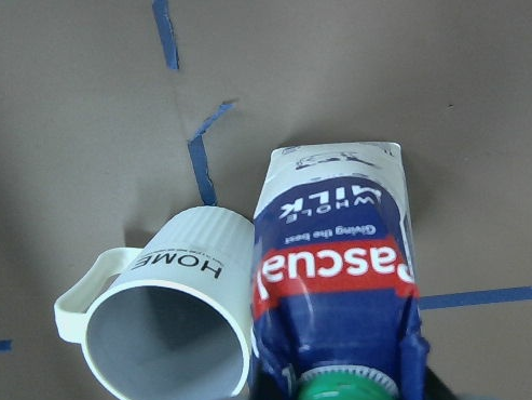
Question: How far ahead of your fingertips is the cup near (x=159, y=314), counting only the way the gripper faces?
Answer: The approach depth from the fingertips to the cup near (x=159, y=314) is about 14 centimeters.

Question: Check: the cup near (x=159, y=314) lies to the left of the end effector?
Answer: yes

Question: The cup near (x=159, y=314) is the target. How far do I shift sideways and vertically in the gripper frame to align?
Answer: In the tool frame, pointing the fingers straight at the cup near (x=159, y=314) calls for a shift of 10 centimeters to the left and 3 centimeters down.

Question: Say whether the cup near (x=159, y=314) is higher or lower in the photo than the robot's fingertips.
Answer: The cup near (x=159, y=314) is higher in the photo.

